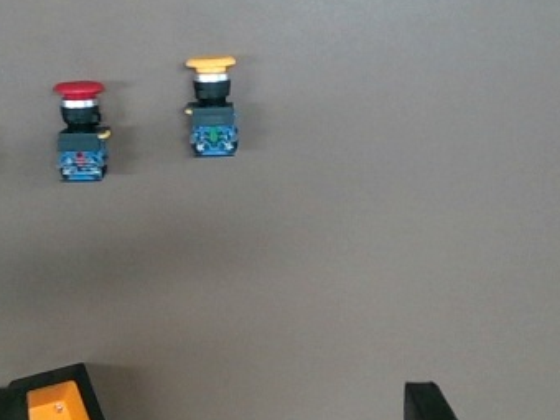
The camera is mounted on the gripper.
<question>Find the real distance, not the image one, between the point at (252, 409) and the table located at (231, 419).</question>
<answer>0.022 m.</answer>
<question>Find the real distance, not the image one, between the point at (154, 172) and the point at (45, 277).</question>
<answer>0.135 m.</answer>
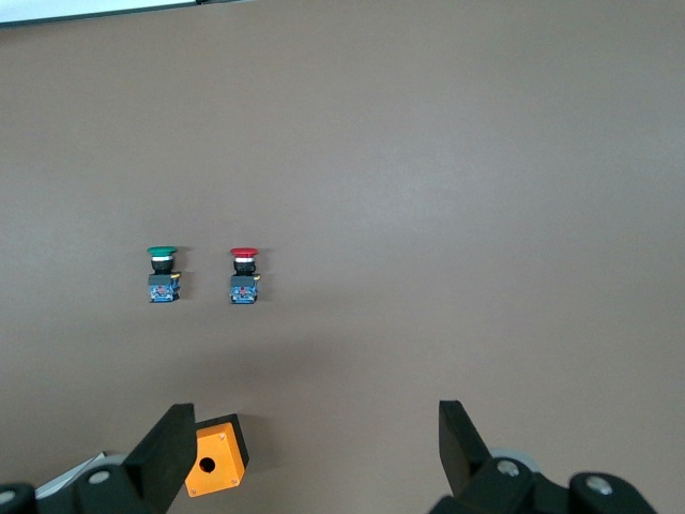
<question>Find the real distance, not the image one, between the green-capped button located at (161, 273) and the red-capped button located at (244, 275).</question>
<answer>0.120 m.</answer>
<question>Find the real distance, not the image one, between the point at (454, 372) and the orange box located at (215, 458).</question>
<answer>0.361 m.</answer>
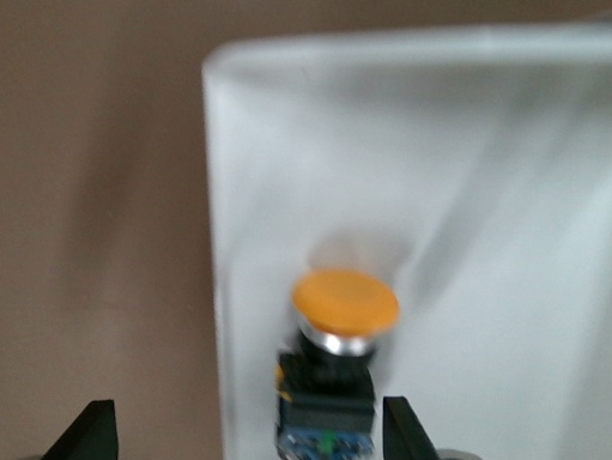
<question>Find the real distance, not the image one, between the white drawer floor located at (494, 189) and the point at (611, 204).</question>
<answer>0.060 m.</answer>
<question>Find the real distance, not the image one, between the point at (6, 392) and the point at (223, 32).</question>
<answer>0.399 m.</answer>
